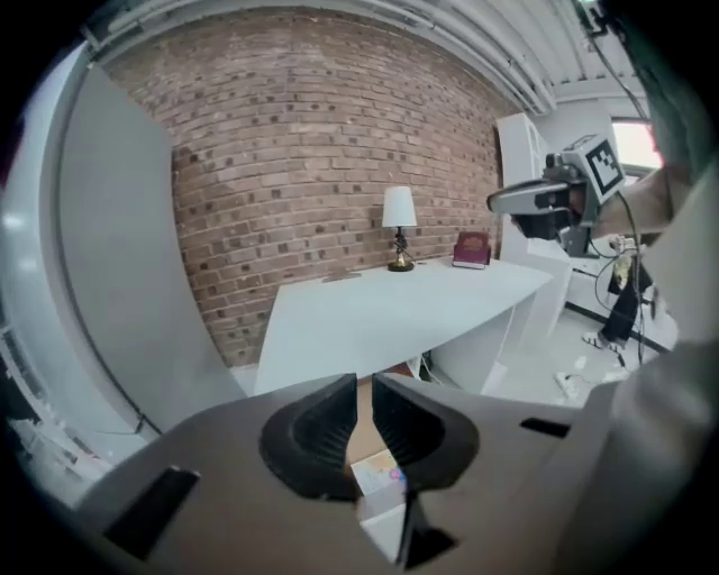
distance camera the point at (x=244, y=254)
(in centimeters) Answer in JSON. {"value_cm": 63.9}
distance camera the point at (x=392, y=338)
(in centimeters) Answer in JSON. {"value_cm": 33.7}
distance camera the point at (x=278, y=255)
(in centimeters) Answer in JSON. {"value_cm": 69.8}
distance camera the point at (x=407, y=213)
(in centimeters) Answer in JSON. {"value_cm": 68.2}
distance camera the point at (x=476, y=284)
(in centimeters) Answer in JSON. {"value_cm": 55.2}
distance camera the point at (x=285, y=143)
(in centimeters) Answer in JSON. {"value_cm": 55.5}
